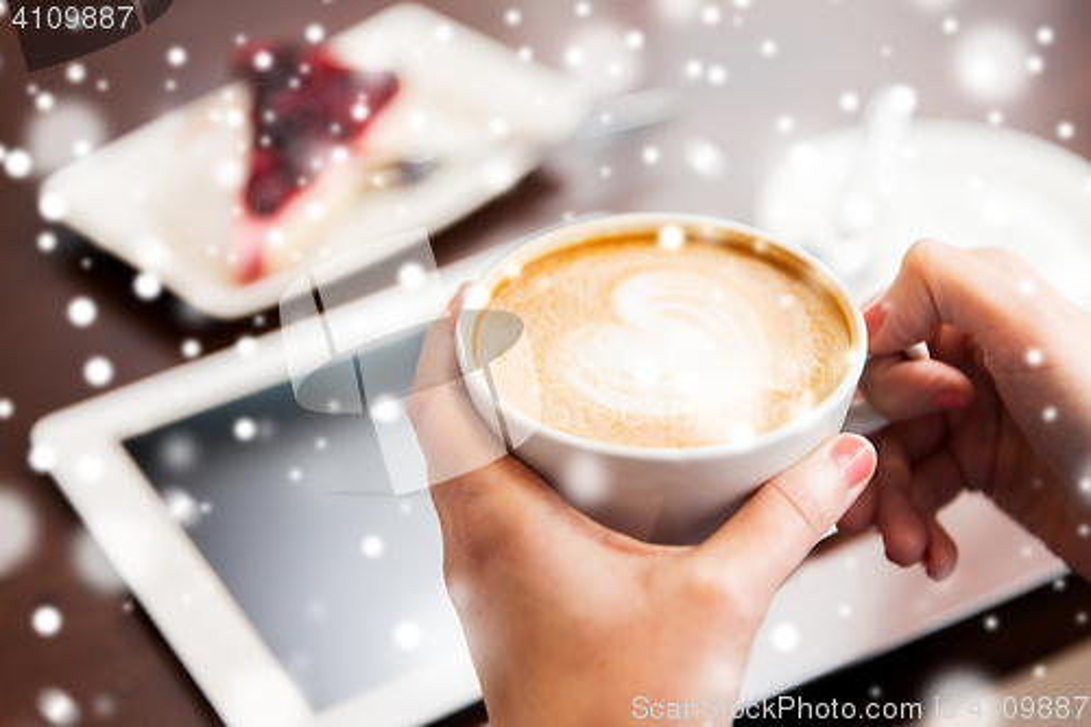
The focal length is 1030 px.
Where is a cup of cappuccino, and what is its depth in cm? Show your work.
Position in the image: (660, 363)
Edges: (459, 359), (860, 367)
Size in the image = √((860 − 459)² + (367 − 359)²) = 401 px
Physical size ≈ 9.3 cm
Distance from the camera = focal length × physical size / size in the image = 1030 × 9.3 / 401 = 23.9 cm
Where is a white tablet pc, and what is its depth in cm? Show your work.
Position in the image: (365, 564)
Edges: (60, 485), (1054, 573)
Size in the image = √((1054 − 60)² + (573 − 485)²) = 998 px
Physical size ≈ 26.6 cm
Distance from the camera = focal length × physical size / size in the image = 1030 × 26.6 / 998 = 27.5 cm
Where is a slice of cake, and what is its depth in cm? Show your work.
Position in the image: (302, 145)
Edges: (260, 276), (328, 51)
Size in the image = √((328 − 260)² + (276 − 51)²) = 235 px
Physical size ≈ 8.8 cm
Distance from the camera = focal length × physical size / size in the image = 1030 × 8.8 / 235 = 38.6 cm
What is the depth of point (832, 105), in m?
0.431
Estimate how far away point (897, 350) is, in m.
0.278
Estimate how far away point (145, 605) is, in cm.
25.8
